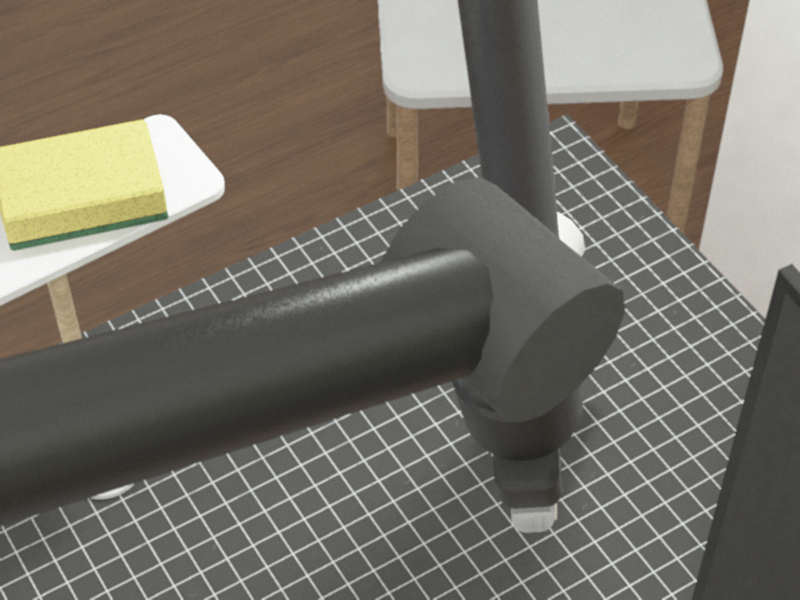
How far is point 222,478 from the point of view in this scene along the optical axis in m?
1.22

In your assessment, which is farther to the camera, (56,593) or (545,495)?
(56,593)

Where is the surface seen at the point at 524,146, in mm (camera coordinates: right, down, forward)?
(77, -95, 1030)

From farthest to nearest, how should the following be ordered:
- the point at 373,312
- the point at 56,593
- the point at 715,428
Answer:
the point at 715,428 > the point at 56,593 > the point at 373,312

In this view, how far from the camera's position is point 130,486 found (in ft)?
3.99

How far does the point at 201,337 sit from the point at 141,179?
1.350ft

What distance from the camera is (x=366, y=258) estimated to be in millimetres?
1360

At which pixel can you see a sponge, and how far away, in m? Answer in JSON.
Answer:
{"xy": [80, 185], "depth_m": 1.000}

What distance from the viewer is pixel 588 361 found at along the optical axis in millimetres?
728

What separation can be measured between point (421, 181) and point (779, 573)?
598 mm

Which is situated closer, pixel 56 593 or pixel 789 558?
pixel 789 558

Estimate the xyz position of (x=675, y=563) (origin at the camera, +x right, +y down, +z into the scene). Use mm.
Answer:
(195, 186, 1177)

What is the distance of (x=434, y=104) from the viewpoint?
213.2 centimetres

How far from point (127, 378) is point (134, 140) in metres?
0.46

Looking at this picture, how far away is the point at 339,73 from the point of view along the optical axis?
2.81 meters

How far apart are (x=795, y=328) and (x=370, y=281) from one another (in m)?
0.24

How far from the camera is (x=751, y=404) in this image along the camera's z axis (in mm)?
862

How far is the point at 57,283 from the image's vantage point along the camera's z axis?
1.06 metres
